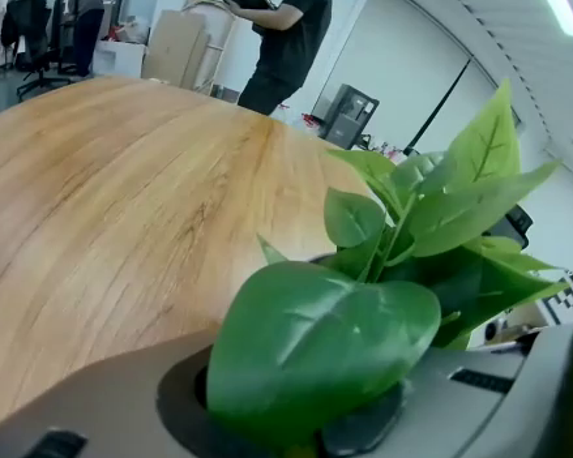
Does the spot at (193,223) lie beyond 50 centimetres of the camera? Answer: No
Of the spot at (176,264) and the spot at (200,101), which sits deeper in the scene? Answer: The spot at (200,101)
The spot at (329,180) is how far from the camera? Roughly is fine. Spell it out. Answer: Forty-eight centimetres
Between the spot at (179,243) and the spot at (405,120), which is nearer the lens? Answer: The spot at (179,243)
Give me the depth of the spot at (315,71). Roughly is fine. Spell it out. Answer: Two hundred five centimetres
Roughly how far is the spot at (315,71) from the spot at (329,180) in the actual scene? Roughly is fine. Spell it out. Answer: Two hundred forty-four centimetres
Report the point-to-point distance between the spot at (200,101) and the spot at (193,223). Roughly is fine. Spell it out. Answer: Fifty-six centimetres
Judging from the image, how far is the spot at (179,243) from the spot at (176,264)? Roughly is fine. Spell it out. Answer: Three centimetres
